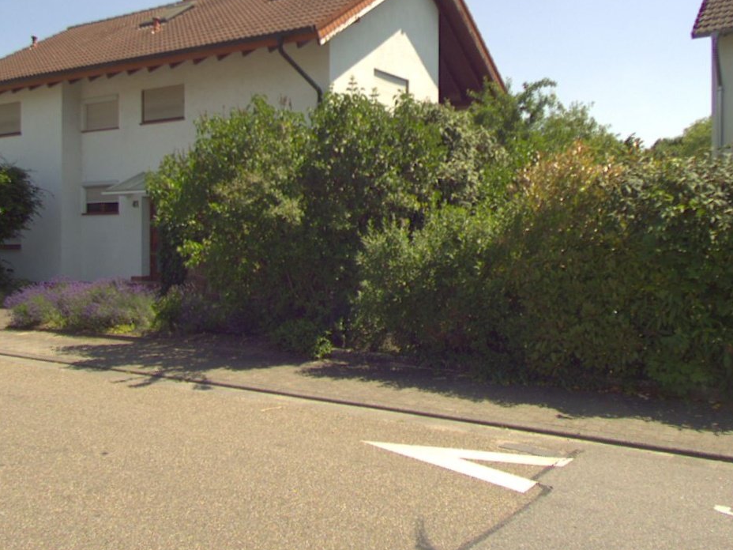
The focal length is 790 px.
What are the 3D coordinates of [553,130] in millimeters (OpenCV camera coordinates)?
(4383, -3310, 18653)

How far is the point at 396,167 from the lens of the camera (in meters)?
10.5

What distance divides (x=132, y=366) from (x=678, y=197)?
6412 mm

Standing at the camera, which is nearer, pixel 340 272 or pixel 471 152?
pixel 340 272

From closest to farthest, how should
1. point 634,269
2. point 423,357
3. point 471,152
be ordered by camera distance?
point 634,269 → point 423,357 → point 471,152

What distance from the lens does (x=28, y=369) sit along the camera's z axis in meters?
9.75

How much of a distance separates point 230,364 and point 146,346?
190cm

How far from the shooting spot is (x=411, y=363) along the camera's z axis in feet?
29.8

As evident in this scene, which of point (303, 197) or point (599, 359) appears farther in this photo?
point (303, 197)

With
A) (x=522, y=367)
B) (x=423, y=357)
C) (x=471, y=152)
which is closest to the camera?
(x=522, y=367)

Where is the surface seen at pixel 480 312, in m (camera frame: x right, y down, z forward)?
(1.19, 0.38, 8.41)

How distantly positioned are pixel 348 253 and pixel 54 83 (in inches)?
484

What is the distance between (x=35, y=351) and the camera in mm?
10969

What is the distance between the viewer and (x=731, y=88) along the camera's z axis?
16696mm

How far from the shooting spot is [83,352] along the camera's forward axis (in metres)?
10.8

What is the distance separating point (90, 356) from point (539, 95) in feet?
37.7

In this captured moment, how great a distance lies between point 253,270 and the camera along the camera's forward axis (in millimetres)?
11420

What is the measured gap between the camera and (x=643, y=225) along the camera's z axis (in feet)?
25.4

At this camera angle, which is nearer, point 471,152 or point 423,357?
point 423,357

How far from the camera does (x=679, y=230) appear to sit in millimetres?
7449

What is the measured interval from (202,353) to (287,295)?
7.11 ft

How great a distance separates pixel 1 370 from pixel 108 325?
94.8 inches

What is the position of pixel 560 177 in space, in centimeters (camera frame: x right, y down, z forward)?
(218, -108, 898)
